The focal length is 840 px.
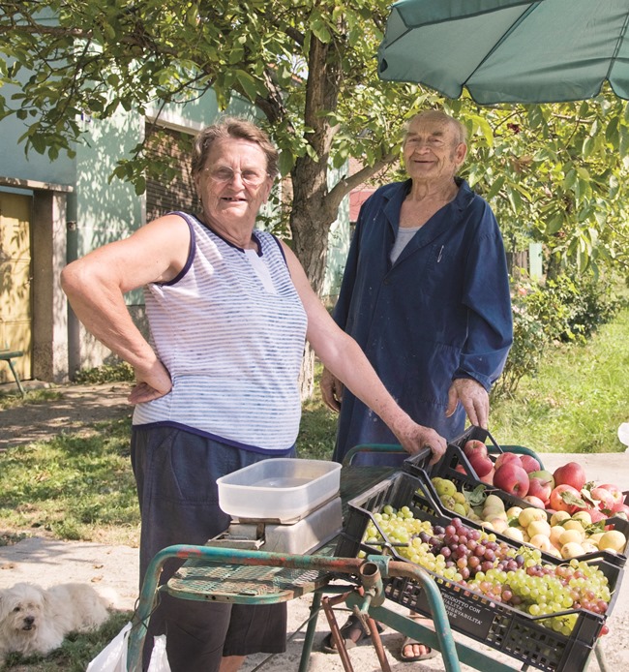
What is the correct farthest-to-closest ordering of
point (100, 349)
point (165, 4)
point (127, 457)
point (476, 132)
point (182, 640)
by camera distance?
1. point (100, 349)
2. point (127, 457)
3. point (165, 4)
4. point (476, 132)
5. point (182, 640)

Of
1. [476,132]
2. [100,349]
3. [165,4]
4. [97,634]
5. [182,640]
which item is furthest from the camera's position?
[100,349]

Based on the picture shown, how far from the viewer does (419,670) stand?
11.0ft

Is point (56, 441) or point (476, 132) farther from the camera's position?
point (56, 441)

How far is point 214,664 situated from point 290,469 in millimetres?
733

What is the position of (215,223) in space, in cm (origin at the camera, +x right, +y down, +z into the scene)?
(-29, -33, 248)

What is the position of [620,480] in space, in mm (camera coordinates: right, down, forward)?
(2223, 1050, 6078)

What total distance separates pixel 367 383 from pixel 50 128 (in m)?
4.25

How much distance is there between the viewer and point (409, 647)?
3428 millimetres

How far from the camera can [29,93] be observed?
586 cm

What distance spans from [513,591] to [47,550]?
3759 mm

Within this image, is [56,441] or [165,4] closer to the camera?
[165,4]

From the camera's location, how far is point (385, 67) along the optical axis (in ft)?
12.1

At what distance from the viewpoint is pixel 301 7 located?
5.90 metres

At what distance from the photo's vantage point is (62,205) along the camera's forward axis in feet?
34.0

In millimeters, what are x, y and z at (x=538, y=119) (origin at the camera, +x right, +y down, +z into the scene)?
(1208, -1166, 4516)

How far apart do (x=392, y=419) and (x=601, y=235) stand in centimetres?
404

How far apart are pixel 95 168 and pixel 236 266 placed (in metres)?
8.94

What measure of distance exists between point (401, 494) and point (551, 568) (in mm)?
428

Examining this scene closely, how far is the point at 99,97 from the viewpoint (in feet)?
20.3

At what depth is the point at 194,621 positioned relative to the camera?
92.0 inches

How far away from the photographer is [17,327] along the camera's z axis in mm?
10164

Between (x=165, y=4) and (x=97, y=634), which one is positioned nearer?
(x=97, y=634)
